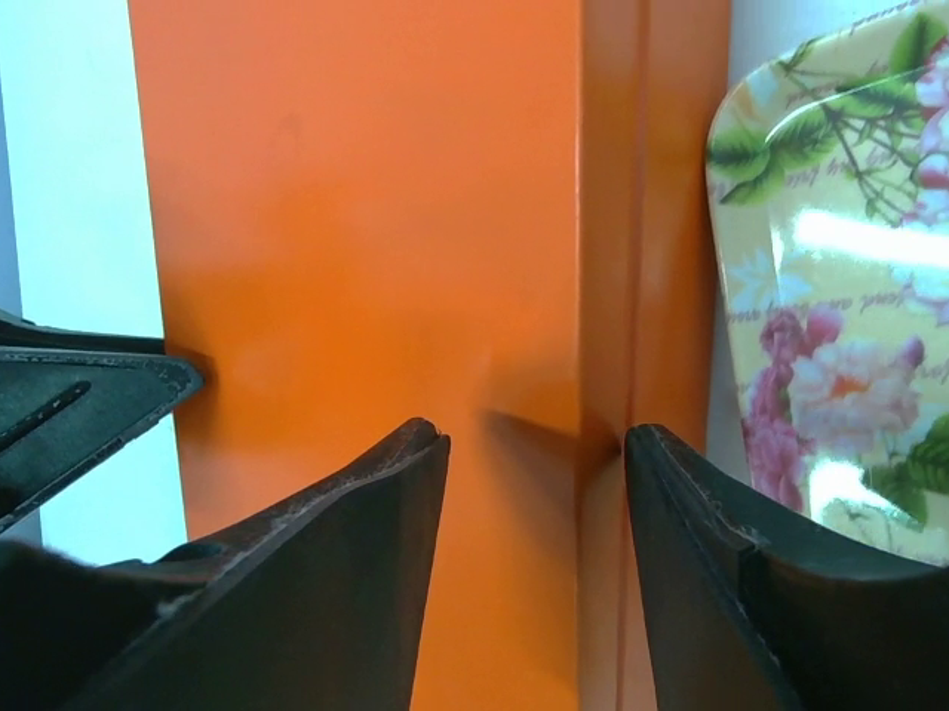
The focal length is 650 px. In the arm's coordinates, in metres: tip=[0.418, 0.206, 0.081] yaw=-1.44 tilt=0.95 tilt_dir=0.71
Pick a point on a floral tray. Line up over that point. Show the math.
Floral tray: pixel (945, 148)
Going straight down, the gripper lands at: (532, 433)
Gap right in the picture ≈ 0.072 m
Gap up in the picture ≈ 0.067 m
Picture right, in the arm's axes = (cos(yaw), sin(yaw)) = (cos(-1.44), sin(-1.44)) = (0.130, -0.991)
Picture up, in the arm's axes = (-sin(yaw), cos(yaw)) = (0.991, 0.130)
Move = gap right × picture right + gap up × picture up = 0.072 × (0.130, -0.991) + 0.067 × (0.991, 0.130) = (0.076, -0.063) m
New position = tip + move = (0.418, 0.206) + (0.076, -0.063) = (0.494, 0.143) m
Length of the move = √(0.076² + (-0.063)²) = 0.099 m
Lined up before the move (within 0.02 m)? 0.099 ≥ 0.02, so no
